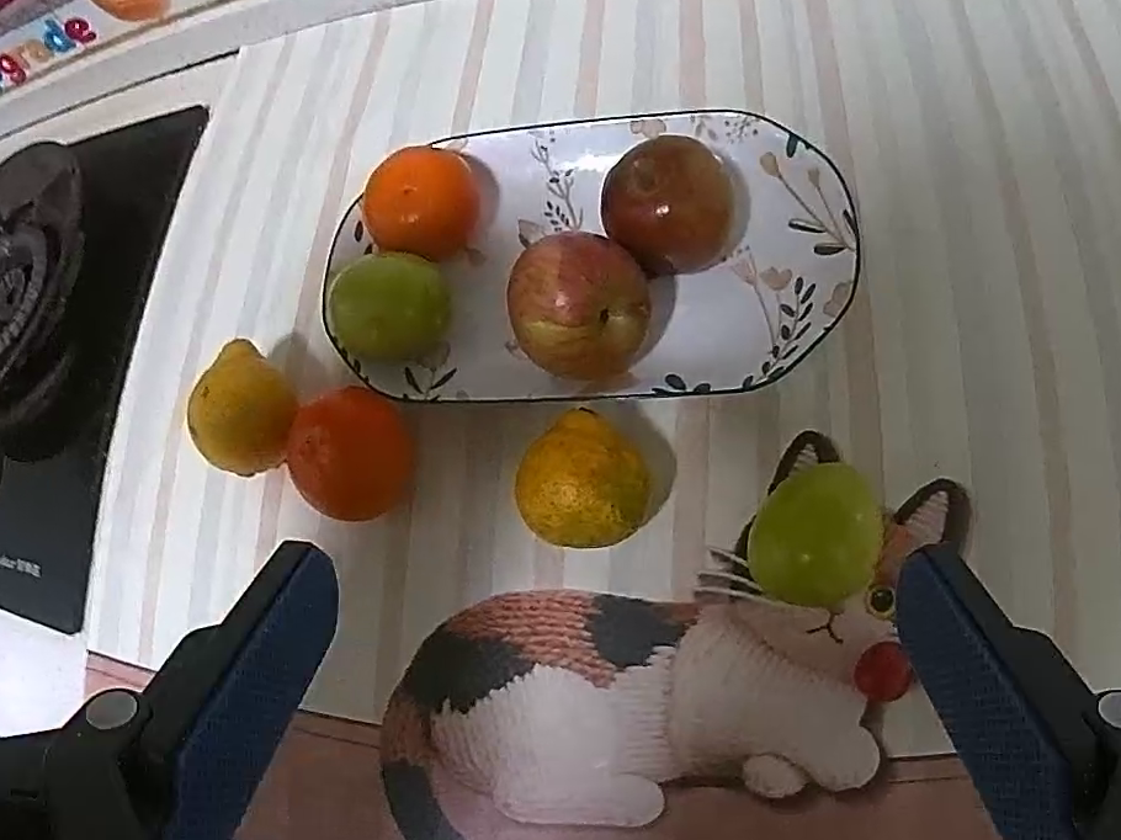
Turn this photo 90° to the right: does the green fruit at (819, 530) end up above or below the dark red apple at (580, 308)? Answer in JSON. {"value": "below"}
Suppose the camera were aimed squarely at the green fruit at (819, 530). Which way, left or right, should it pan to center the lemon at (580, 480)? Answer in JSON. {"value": "left"}
